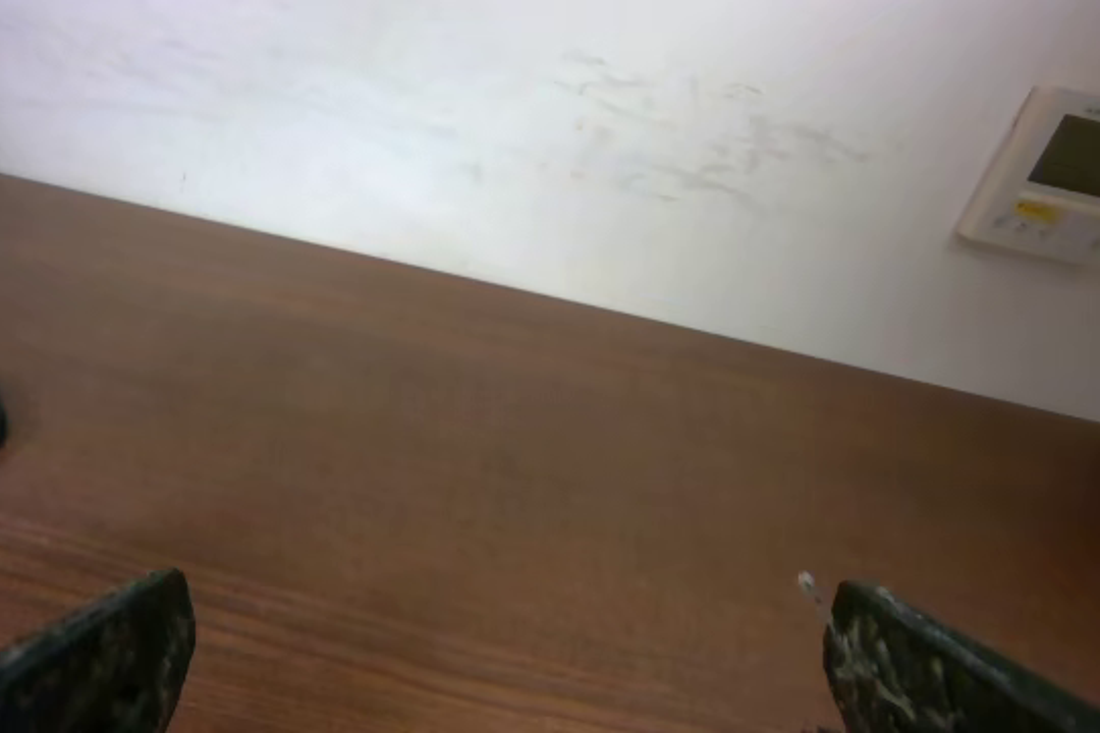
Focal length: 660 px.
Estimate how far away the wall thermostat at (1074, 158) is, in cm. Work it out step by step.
True span ≈ 13.1 cm
Edge pixels: (1054, 258), (1087, 94)
Apparent span = √((1087 - 1054)² + (258 - 94)²) = 167 px
Distance = focal length · true span / apparent span = 660 · 13.1 / 167 = 51.8 cm
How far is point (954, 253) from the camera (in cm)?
57.9
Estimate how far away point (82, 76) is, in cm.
57.5
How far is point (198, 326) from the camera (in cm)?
45.8
